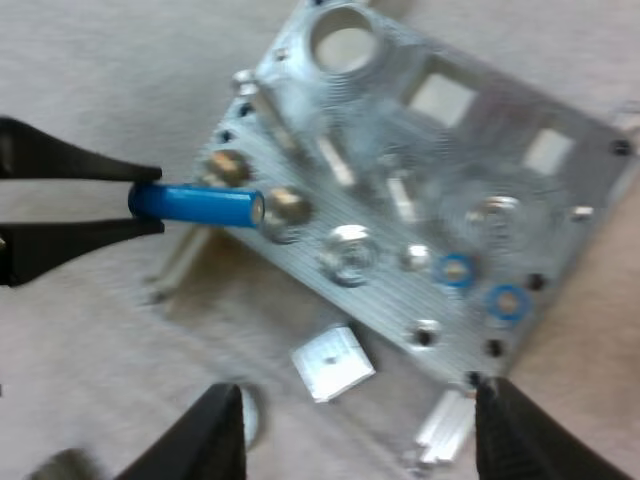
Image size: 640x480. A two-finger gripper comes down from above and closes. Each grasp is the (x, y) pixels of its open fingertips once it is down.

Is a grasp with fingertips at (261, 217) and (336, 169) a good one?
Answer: No

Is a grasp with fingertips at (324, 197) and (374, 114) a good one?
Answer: No

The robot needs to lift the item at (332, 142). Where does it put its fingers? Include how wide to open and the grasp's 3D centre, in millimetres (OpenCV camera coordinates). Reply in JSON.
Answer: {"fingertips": [[303, 185], [356, 105]], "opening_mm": 64, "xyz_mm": [1, -69, 400]}

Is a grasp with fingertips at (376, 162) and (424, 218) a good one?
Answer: Yes

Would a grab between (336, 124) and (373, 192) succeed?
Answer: No

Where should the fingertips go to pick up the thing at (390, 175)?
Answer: [[374, 199], [430, 178]]

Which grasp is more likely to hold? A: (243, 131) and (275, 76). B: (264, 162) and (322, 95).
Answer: A

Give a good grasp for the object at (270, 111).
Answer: [[242, 123], [286, 88]]

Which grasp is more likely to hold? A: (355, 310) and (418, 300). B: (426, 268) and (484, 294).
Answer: B

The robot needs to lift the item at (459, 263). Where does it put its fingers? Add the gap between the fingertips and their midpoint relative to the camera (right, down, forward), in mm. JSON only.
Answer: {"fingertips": [[422, 287], [487, 273]], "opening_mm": 37, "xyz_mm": [72, 17, 349]}

